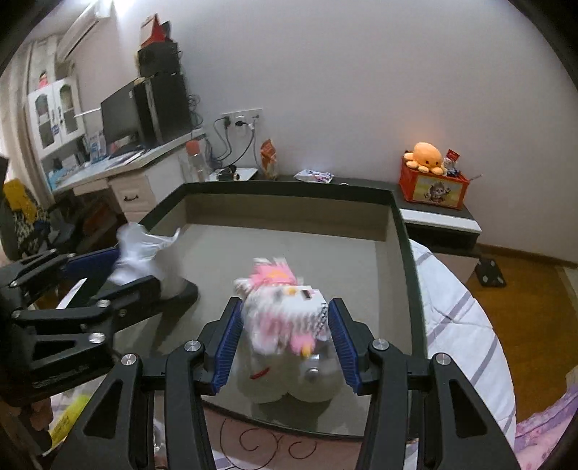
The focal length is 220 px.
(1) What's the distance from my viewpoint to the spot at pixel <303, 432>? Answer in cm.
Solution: 7.1 cm
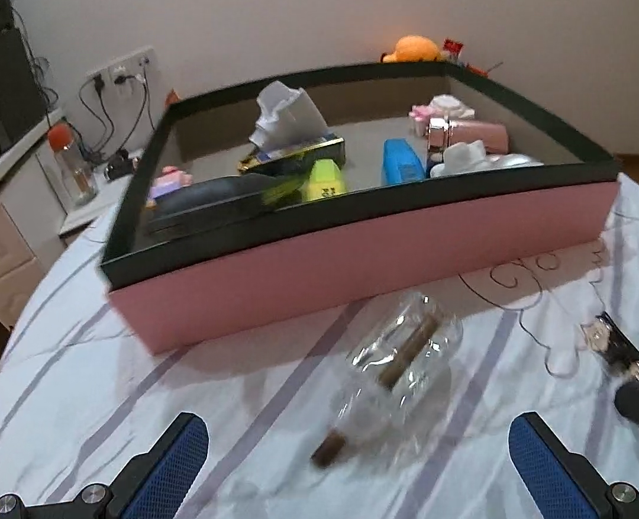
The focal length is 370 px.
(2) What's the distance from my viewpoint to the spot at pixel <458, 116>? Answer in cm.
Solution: 27.3 cm
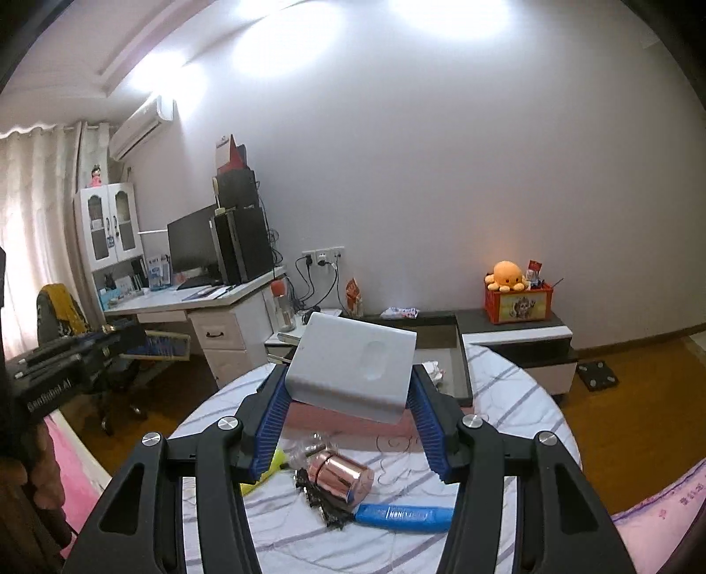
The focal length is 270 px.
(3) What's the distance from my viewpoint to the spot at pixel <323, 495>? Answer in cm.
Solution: 21.8 cm
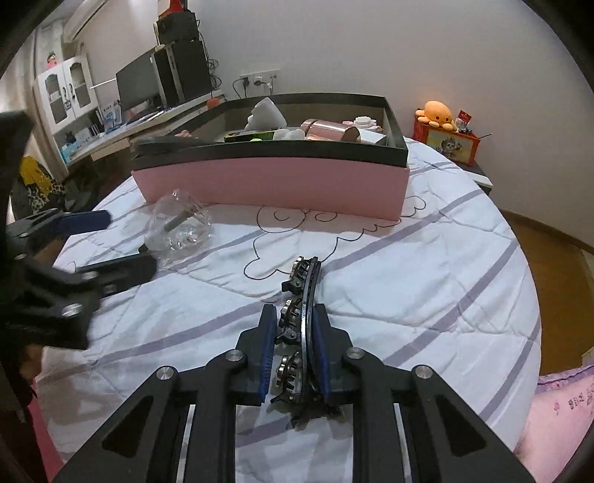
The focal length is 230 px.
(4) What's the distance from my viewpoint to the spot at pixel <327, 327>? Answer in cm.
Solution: 9.3 cm
